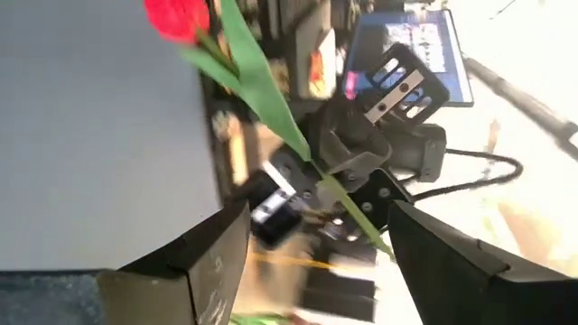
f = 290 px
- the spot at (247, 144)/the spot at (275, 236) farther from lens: the spot at (247, 144)
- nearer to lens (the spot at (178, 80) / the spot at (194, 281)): the spot at (194, 281)
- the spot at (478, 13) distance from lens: 256.9 centimetres
